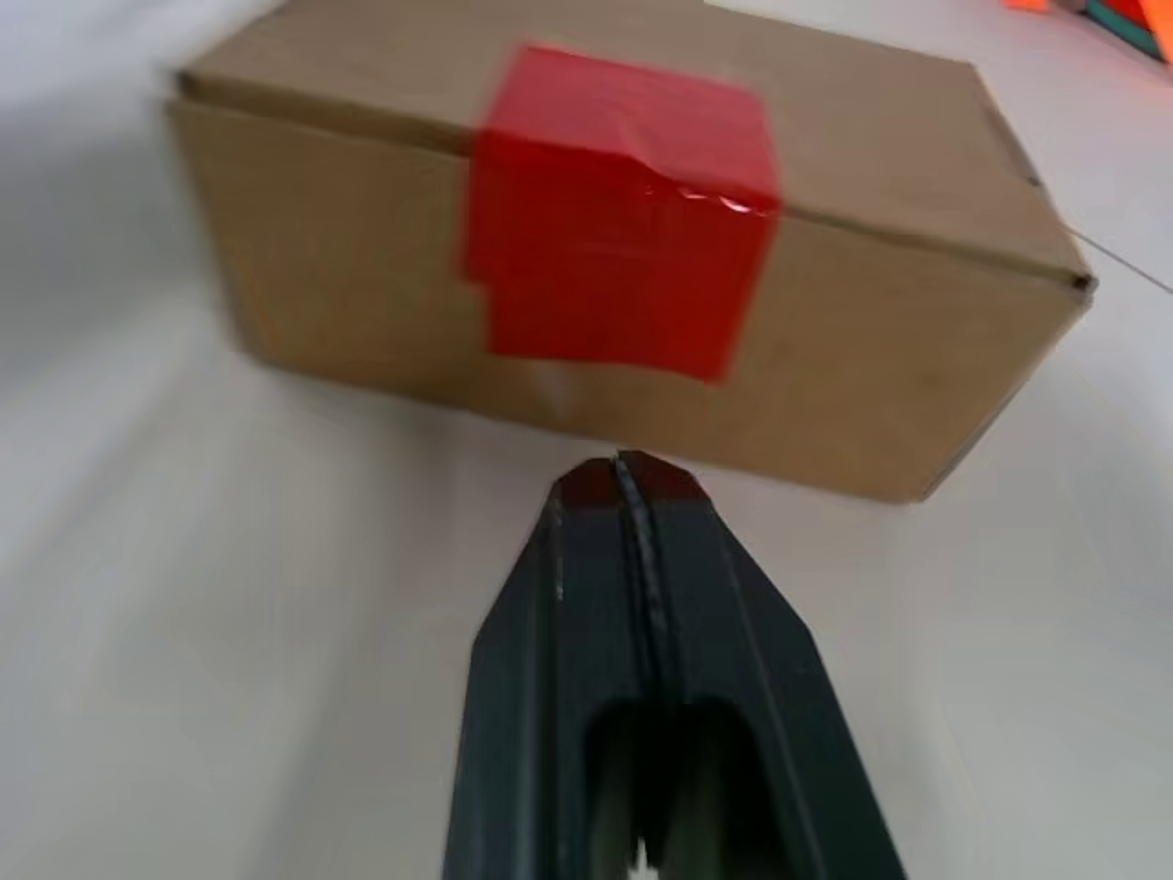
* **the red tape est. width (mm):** 47
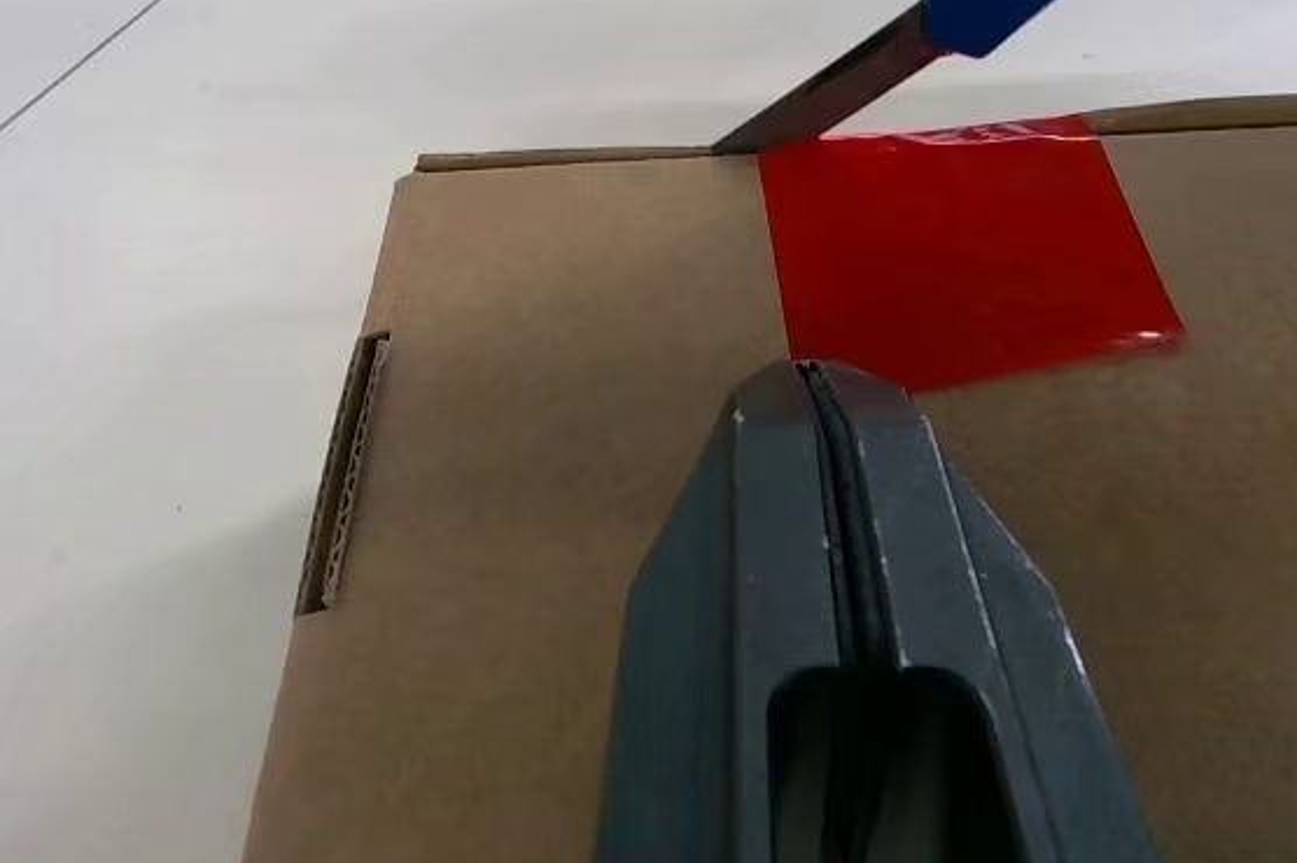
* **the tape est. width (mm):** 48
